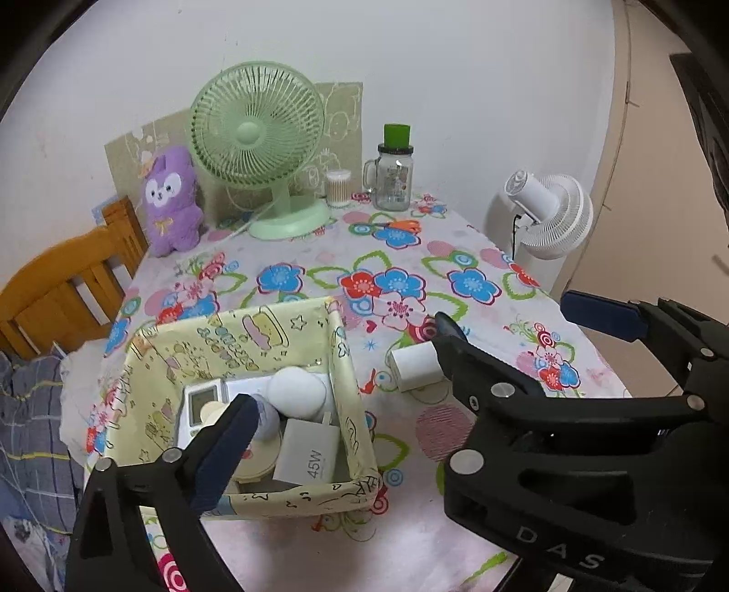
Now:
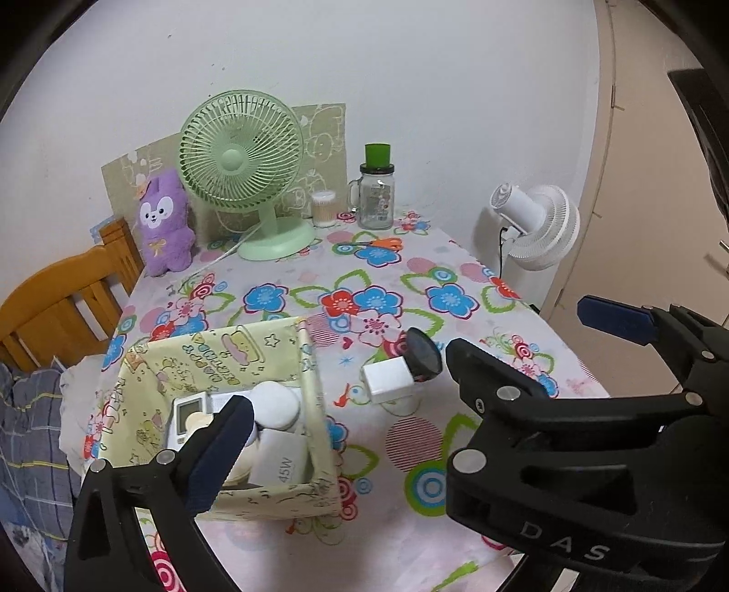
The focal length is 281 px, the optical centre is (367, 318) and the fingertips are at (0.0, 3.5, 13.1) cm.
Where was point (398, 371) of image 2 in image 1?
[426, 356]
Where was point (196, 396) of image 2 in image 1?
[210, 383]
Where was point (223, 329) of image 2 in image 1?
[244, 310]
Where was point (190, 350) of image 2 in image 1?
[205, 334]
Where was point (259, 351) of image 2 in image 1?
[283, 334]
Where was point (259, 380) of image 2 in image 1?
[281, 366]
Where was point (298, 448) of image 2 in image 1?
[328, 439]
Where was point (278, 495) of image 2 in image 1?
[321, 496]
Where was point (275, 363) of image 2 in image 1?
[300, 347]
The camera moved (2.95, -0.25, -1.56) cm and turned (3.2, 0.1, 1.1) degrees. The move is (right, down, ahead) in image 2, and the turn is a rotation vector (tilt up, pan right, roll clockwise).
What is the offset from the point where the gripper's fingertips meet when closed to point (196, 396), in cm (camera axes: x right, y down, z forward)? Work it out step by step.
Match in image 1: (210, 383)
Lens distortion: too large to triangulate
Estimated depth ≈ 25.9 cm
Right of the camera ≈ -18.8 cm
Down from the camera ≈ 8.6 cm
From the fingertips = (right, down, depth) - fingertips = (-18.8, 8.6, 25.9) - (0.0, 3.5, 13.1) = (-18.8, 5.1, 12.8) cm
Between the fingers? no
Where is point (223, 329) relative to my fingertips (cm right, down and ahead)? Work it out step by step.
Match in image 1: (244, 310)
Lens distortion: too large to triangulate
Estimated depth ≈ 23.6 cm
Right of the camera ≈ -13.3 cm
Down from the camera ≈ 1.0 cm
From the fingertips = (right, down, depth) - fingertips = (-13.3, 1.0, 23.6) - (0.0, 3.5, 13.1) = (-13.3, -2.5, 10.5) cm
Between the fingers? no
